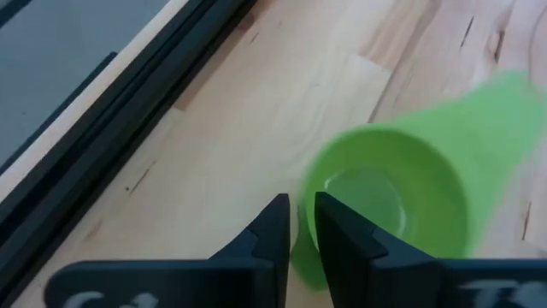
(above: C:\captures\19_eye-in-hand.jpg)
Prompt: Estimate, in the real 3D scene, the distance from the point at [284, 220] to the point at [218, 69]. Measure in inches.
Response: around 6.3 inches

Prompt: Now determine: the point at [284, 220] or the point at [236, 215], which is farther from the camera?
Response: the point at [236, 215]

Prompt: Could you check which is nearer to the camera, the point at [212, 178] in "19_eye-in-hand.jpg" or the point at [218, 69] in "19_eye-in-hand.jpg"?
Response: the point at [212, 178] in "19_eye-in-hand.jpg"

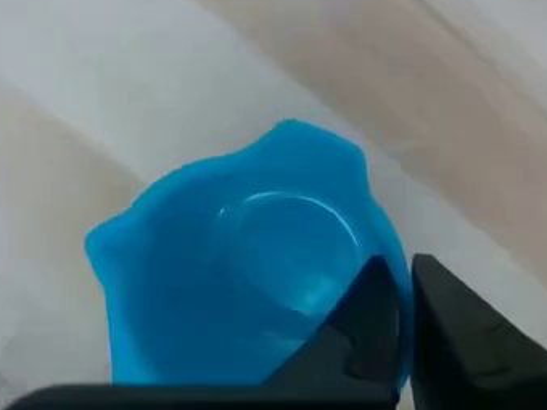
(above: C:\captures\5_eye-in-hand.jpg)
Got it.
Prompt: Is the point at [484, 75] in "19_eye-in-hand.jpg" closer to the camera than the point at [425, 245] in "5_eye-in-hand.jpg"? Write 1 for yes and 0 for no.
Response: 0

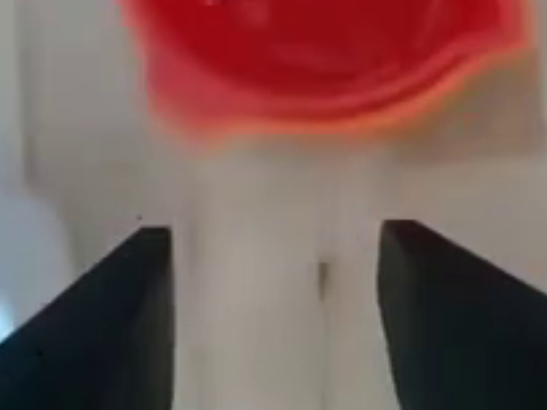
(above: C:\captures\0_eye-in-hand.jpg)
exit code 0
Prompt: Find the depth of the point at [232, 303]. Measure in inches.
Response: around 9.2 inches

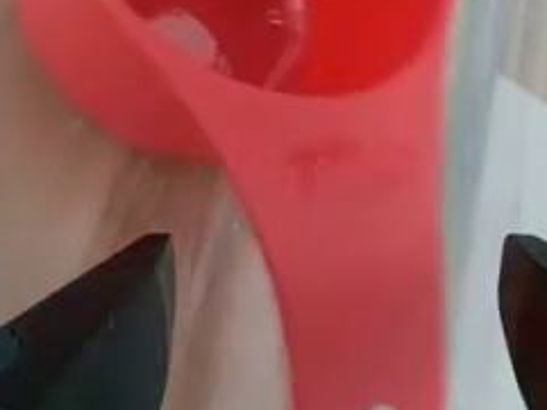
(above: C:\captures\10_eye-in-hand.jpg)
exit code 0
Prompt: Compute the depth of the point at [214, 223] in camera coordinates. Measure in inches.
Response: around 5.9 inches

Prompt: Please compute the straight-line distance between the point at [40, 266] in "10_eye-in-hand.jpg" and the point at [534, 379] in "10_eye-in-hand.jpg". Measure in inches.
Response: around 3.3 inches

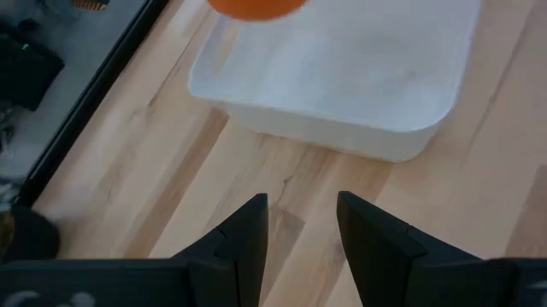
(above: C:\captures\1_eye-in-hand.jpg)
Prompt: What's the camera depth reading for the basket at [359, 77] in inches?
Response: around 10.9 inches

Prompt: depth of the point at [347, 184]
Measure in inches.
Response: around 9.9 inches

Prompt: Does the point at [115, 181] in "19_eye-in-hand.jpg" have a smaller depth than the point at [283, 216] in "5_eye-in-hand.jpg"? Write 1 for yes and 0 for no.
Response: 0

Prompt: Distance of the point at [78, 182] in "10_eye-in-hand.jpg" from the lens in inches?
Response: around 5.4 inches

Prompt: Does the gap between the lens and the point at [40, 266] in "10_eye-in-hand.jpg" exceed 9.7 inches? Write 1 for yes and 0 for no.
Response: 0

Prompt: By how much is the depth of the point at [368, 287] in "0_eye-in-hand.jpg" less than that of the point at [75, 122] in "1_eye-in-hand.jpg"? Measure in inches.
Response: 8.0 inches

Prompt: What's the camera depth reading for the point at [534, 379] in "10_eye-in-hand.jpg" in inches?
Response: around 3.8 inches

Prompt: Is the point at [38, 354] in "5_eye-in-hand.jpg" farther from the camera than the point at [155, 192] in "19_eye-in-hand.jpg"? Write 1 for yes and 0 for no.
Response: 0

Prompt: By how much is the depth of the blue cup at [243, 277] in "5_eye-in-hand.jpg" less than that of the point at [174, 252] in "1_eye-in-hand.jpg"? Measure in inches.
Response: 6.6 inches

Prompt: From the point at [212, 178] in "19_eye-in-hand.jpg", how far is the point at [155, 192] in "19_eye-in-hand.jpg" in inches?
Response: around 1.5 inches

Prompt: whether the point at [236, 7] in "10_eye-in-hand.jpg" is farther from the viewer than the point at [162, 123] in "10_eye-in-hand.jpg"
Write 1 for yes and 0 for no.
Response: 1

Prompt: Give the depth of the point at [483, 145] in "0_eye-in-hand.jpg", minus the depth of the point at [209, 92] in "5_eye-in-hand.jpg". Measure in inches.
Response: 3.9 inches

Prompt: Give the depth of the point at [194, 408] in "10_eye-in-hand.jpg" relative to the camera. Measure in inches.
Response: around 5.4 inches

